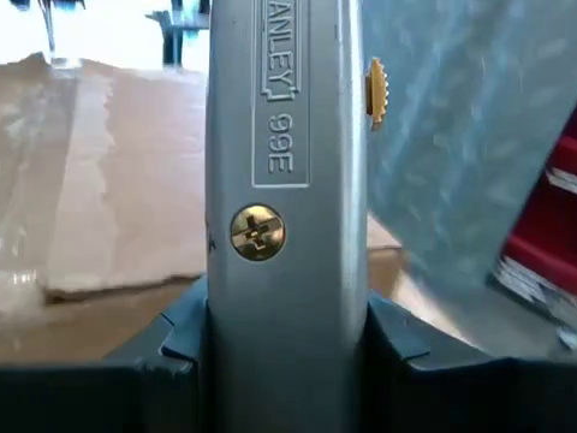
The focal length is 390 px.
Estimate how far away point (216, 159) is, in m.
0.070
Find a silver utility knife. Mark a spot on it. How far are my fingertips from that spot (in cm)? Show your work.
Where the fingertips would meet: at (275, 283), depth ≈ 10.9 cm
Silver utility knife: at (287, 98), depth ≈ 6.7 cm
Ahead = object depth − fingertip depth = 6.7 − 10.9 = -4.2 cm
Right of the fingertips ≈ -0.2 cm
Down from the fingertips ≈ -3.9 cm
Total distance = √(ahead² + right² + down²) = √((-4.2)² + (-0.2)² + (-3.9)²) = 5.7 cm
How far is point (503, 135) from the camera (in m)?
1.249
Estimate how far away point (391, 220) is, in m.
1.667
